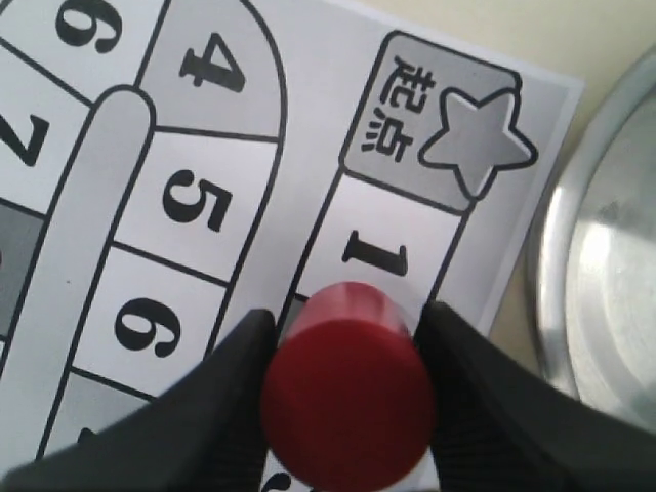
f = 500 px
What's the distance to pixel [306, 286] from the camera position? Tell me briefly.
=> Roughly 17.7 centimetres from the viewpoint.
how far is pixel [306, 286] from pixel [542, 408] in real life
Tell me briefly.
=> Looks like 11.2 centimetres.
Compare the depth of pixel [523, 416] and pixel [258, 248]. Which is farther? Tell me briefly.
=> It's pixel [258, 248].
